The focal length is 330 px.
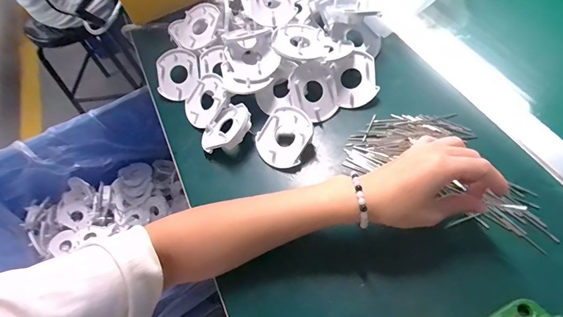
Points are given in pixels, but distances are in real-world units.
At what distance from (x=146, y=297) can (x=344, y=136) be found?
261 mm

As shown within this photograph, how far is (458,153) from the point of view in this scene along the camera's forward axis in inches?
10.30

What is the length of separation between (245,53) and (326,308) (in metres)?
0.31

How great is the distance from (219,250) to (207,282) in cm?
29.9

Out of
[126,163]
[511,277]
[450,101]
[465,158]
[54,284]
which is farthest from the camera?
[126,163]

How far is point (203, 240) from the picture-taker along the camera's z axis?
0.29m

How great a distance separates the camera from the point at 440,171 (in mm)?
254

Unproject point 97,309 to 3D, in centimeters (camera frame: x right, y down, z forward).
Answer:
(-13.4, 11.0, 23.8)

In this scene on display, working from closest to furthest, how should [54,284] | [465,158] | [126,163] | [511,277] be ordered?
[54,284], [465,158], [511,277], [126,163]

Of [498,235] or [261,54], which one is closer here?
[498,235]

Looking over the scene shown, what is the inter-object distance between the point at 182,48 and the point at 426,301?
42.0cm

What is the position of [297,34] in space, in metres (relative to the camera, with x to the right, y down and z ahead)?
(0.020, -0.155, 0.411)

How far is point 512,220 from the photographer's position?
12.26 inches

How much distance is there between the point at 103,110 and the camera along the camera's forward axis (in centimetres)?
69.7

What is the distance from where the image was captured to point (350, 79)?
1.350 ft

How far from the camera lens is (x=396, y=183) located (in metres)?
0.27

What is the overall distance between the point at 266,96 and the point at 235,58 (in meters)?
0.06

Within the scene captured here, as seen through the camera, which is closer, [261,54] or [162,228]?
[162,228]

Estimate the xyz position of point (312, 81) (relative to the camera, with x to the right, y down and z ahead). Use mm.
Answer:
(38, -94, 397)

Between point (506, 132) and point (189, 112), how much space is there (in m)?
0.38

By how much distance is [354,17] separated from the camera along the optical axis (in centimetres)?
39.8

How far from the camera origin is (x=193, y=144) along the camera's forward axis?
0.42 metres
